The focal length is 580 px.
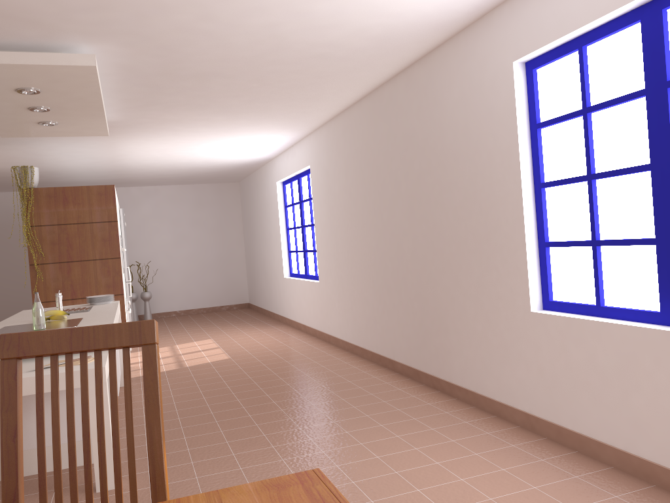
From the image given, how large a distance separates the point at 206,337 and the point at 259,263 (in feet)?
8.19

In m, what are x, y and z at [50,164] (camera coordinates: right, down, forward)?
(-3.76, -1.15, 7.67)

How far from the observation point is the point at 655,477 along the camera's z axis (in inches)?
102

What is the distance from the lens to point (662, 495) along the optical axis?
98.6 inches

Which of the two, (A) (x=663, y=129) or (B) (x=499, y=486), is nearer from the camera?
(A) (x=663, y=129)

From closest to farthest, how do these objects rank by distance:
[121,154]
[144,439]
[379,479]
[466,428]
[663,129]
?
[663,129] → [379,479] → [466,428] → [144,439] → [121,154]

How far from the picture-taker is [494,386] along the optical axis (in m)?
3.75

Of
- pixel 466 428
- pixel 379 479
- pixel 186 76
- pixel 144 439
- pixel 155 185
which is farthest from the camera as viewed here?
pixel 155 185

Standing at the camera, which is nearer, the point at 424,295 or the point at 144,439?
the point at 144,439

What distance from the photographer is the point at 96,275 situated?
6.26 metres

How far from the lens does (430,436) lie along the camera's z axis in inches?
136

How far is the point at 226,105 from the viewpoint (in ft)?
17.2

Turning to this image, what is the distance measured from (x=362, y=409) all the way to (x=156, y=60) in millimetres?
2774

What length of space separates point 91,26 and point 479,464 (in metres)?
3.16

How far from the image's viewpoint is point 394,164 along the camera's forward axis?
486 cm

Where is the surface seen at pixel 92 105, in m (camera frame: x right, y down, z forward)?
(-1.82, -1.10, 4.35)

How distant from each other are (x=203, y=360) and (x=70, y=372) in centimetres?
526

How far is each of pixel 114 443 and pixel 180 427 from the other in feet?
9.55

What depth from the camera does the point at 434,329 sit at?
4439 millimetres

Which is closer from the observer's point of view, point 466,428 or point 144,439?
point 466,428

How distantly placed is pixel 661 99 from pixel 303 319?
19.4 ft

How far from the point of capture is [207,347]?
7240mm

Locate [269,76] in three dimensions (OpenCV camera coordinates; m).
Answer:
(-0.51, -1.34, 4.46)
